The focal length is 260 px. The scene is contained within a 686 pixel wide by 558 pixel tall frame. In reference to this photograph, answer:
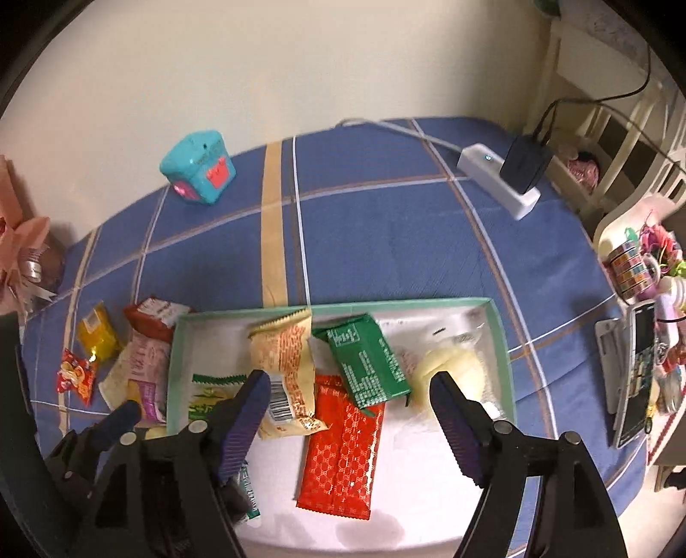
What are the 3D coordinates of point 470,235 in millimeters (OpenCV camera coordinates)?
(136, -74, 262)

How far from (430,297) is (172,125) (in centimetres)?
44.6

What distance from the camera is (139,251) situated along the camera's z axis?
0.30 meters

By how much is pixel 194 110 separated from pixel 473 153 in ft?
1.34

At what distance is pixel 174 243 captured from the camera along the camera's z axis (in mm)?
294

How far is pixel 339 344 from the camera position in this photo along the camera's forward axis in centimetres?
19.4

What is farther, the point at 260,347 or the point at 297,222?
the point at 297,222

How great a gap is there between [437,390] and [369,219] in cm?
21.6

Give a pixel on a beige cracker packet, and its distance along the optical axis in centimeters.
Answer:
(287,361), 18.8 centimeters

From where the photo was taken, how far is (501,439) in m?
0.06

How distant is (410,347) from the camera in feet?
0.66

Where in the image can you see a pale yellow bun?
(452, 371)

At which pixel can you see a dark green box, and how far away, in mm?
[367, 361], 186 mm

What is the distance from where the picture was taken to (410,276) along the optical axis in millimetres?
247

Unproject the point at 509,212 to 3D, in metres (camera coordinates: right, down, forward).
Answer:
(0.203, -0.112, 0.272)

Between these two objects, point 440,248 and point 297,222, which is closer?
point 440,248

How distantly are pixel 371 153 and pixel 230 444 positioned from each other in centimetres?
36.6

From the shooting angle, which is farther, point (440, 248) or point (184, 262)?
point (184, 262)

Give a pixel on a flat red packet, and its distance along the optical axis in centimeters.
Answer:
(343, 447), 18.2 centimeters

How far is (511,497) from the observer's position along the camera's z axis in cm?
4.2

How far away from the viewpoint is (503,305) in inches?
8.99
